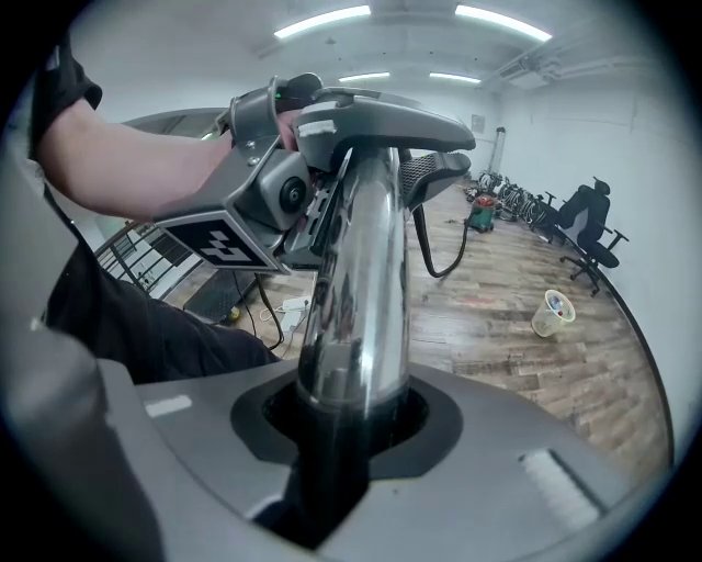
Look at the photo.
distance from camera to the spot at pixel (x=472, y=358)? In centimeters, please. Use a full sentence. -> The spot at pixel (x=472, y=358) has a depth from the camera of 78.7 cm.
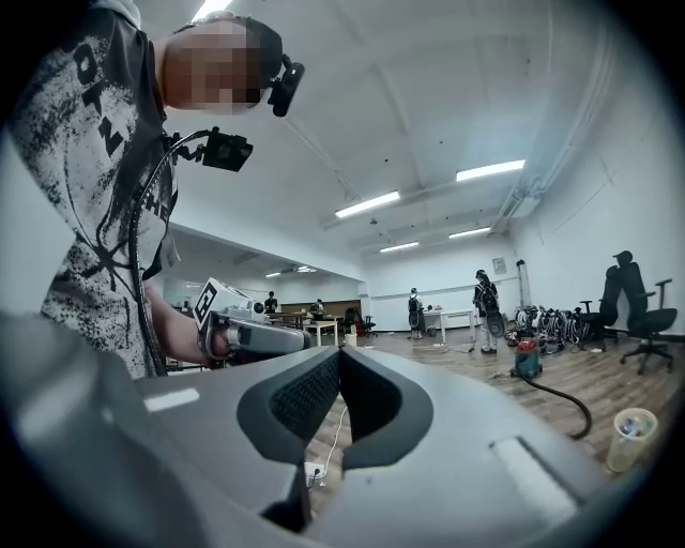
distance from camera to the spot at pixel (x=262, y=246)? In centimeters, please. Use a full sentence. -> The spot at pixel (x=262, y=246) has a depth from the camera of 295.9 cm.
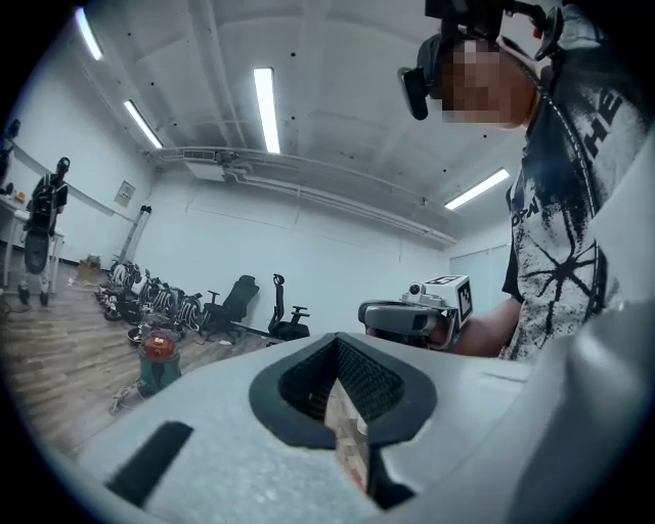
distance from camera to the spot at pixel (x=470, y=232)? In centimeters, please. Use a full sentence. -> The spot at pixel (x=470, y=232) has a depth from the camera of 286.6 cm.
